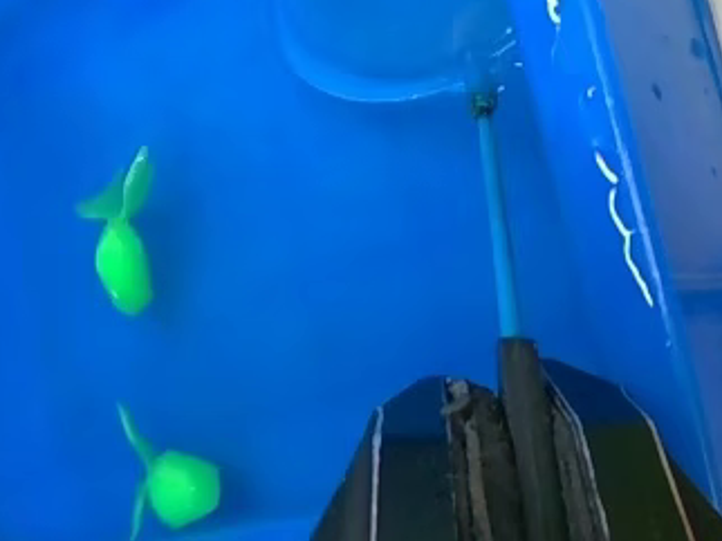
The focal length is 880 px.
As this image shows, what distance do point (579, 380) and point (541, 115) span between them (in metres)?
0.031

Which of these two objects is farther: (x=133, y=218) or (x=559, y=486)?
(x=133, y=218)

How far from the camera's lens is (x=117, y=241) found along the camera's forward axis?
22.3cm

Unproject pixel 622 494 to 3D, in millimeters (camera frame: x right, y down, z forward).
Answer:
(20, 17, 64)

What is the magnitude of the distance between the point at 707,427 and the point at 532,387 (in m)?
0.019

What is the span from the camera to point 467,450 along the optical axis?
71 mm

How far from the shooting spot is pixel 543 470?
0.068m

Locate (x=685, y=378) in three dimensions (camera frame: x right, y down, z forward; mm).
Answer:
(31, 10, 81)

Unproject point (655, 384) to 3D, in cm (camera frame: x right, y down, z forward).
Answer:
(2.9, 1.1, 8.3)

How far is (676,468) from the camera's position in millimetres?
66

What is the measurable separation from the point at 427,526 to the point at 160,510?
0.553 feet

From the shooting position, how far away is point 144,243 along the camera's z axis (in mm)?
230

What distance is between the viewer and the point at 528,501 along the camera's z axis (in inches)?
2.62

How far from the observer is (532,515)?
0.215 feet

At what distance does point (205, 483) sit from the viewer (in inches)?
8.19

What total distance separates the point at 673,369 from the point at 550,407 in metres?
0.015

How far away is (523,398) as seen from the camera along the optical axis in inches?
2.96

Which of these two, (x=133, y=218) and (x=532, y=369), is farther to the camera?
(x=133, y=218)

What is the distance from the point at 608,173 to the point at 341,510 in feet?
0.149
